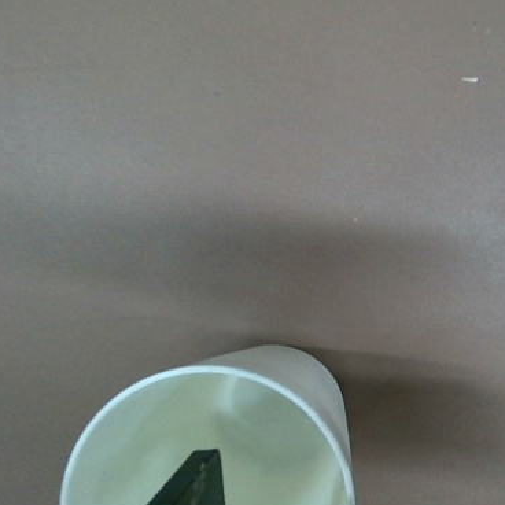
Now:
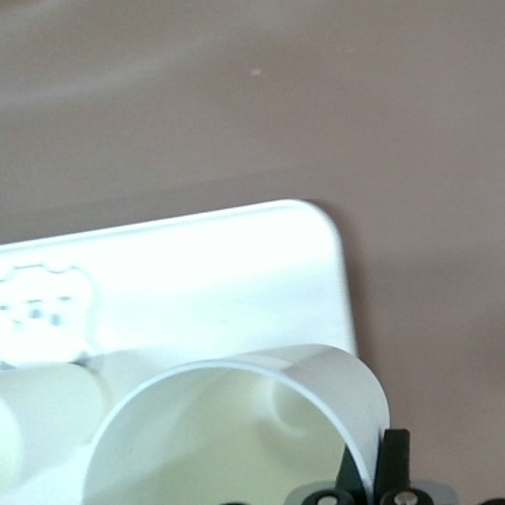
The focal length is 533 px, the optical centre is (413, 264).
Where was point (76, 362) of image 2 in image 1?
out of view
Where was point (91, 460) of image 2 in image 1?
moved
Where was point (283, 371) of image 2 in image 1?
moved
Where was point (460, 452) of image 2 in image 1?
out of view
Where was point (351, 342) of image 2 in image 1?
out of view
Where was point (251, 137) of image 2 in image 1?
out of view
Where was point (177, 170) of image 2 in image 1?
out of view
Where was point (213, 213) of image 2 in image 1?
out of view
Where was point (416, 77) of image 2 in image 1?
out of view
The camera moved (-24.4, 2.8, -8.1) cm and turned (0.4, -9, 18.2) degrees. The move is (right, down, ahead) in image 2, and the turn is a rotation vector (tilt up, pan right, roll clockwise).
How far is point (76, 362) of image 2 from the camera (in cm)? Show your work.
Same point in image 1: out of view, so can't triangulate
Estimated depth: about 38.1 cm
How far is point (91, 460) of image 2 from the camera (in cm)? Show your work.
Same point in image 1: it moved, so can't triangulate
Estimated depth: about 13.4 cm
